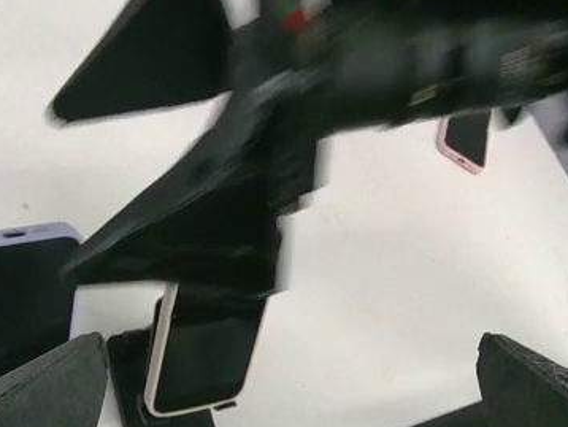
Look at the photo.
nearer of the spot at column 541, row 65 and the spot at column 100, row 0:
spot at column 541, row 65
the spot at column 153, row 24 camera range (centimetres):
26.9
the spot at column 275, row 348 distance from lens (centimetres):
56.3
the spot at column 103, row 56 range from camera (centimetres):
27.3
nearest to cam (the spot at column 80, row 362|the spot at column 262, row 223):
spot at column 80, row 362
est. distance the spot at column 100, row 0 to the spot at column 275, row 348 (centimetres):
42.2
